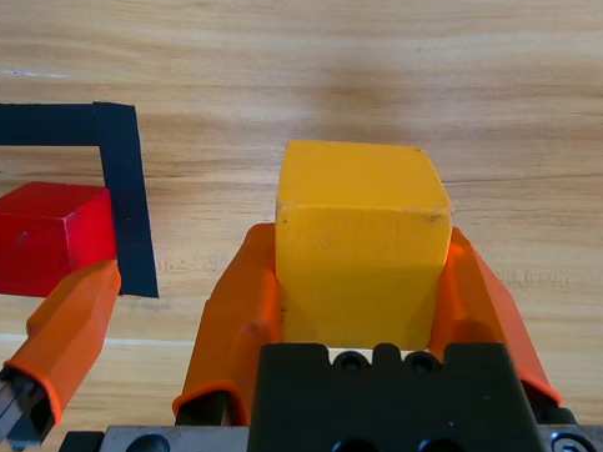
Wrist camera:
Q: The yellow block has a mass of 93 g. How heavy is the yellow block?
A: The yellow block has a mass of 93 g.
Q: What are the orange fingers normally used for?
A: Gripping and holding objects
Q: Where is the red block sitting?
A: The red block is on the wood-grain surface, next to a dark L-shaped strip.
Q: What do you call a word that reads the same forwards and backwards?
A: A palindrome
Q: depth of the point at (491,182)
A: 22.5 centimetres
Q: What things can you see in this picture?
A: I can see a yellow block, a red block, orange gripper fingers, a black gripper part, a dark strip and a wood-grain surface.
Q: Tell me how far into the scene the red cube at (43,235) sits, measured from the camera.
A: 21.1 centimetres
